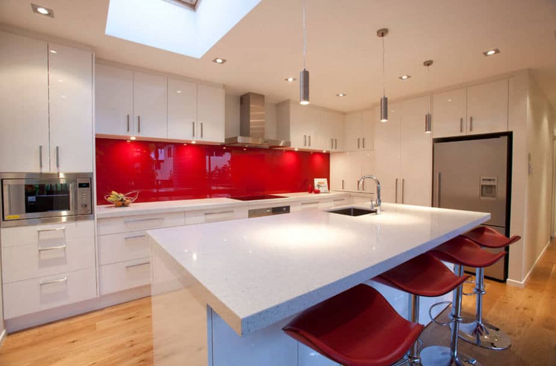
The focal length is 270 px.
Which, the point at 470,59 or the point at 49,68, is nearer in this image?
the point at 49,68

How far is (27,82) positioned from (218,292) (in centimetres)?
252

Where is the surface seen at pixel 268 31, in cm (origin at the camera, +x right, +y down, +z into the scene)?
(-7, -121, 213)

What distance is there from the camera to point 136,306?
2.57m

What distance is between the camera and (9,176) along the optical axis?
2.04 m

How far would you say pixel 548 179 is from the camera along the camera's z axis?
4203 millimetres

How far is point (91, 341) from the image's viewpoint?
2029 mm

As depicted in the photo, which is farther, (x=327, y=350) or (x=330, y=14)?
(x=330, y=14)

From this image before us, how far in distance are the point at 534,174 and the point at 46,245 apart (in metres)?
5.16

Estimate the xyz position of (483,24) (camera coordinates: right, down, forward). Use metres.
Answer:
(1.56, -1.20, 2.03)

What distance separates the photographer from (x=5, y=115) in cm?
203

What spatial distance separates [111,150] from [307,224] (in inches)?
95.8

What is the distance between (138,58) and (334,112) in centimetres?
324

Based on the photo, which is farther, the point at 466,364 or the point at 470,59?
the point at 470,59

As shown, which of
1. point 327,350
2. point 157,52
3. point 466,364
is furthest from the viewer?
point 157,52

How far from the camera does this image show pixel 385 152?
4.16m

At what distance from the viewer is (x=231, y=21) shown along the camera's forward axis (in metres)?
2.10

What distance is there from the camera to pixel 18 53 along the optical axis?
6.80 ft

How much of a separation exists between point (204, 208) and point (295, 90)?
6.64 feet

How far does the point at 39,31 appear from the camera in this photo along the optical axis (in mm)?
2123

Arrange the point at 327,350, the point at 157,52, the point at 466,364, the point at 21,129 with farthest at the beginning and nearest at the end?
1. the point at 157,52
2. the point at 21,129
3. the point at 466,364
4. the point at 327,350

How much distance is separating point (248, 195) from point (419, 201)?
2459 millimetres

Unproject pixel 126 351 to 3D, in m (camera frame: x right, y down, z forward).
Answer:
(-1.07, 1.20, 1.89)
